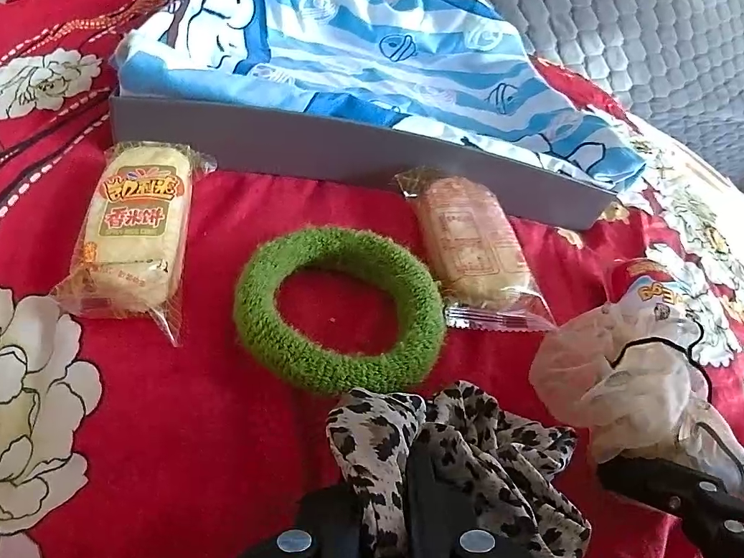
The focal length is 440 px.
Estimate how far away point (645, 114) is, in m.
0.725
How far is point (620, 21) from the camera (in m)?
0.567
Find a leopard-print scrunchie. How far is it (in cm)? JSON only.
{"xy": [503, 457], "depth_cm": 12.3}
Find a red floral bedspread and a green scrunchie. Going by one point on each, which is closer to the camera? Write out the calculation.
Red floral bedspread: pixel (21, 457), depth ≈ 10.4 cm
Green scrunchie: pixel (359, 254), depth ≈ 17.5 cm
Comparison: 10.4 < 17.5
Answer: red floral bedspread
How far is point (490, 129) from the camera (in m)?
0.314
